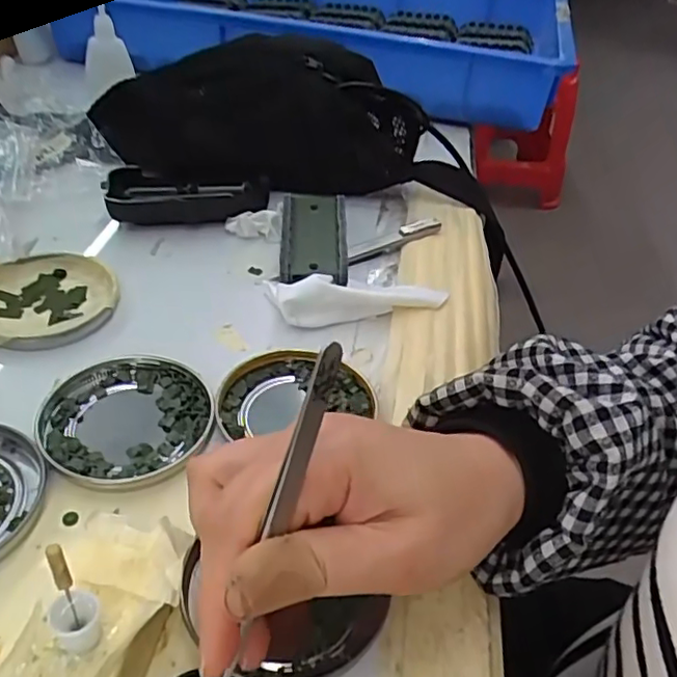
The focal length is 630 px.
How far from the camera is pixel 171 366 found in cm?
32.9

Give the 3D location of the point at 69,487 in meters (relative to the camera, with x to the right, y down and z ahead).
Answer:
(-0.118, 0.065, 0.275)

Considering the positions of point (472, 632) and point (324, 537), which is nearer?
point (324, 537)

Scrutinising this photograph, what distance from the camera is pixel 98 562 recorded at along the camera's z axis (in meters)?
0.217

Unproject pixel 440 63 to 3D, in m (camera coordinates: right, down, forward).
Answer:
(0.092, -0.247, 0.567)

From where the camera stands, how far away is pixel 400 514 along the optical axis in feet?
0.675

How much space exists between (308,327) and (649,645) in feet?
0.760

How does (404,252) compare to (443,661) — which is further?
(404,252)

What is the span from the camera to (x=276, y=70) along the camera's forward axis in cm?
47.2

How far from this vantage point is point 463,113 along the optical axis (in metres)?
0.615

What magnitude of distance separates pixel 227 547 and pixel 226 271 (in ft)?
0.818

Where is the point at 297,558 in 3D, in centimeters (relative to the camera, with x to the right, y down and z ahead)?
(-1.2, 6.6, 18.9)

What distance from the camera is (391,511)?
20.6 centimetres

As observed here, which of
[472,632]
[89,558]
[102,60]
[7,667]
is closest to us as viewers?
[7,667]

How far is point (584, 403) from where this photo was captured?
0.229 metres

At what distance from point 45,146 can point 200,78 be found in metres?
0.137

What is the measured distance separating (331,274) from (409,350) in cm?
7.5

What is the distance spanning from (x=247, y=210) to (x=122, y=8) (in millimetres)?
333

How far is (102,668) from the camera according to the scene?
0.626 ft

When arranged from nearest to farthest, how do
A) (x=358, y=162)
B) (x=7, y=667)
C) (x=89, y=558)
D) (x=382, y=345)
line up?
(x=7, y=667) → (x=89, y=558) → (x=382, y=345) → (x=358, y=162)

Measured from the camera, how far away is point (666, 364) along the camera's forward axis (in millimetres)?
316

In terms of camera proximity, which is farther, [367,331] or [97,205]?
[97,205]

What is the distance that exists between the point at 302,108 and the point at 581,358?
11.40 inches
